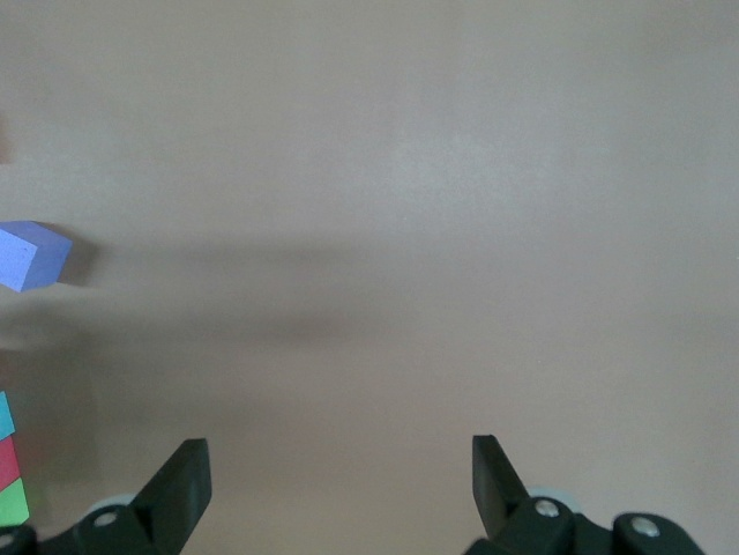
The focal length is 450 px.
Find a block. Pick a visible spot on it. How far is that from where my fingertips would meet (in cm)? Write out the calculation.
Where the fingertips would meet: pixel (342, 442), depth ≈ 16.4 cm
Block: pixel (35, 251), depth ≈ 49.5 cm
Forward = object depth - fingertip depth = 49.5 - 16.4 = 33.1 cm
Right of the fingertips ≈ -36.6 cm
Down from the fingertips ≈ -9.1 cm
Straight-line distance = sqrt(forward^2 + right^2 + down^2) = sqrt(33.1^2 + (-36.6)^2 + (-9.1)^2) = 50.2 cm
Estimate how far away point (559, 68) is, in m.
0.528
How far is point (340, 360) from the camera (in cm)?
58.5
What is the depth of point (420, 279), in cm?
56.9
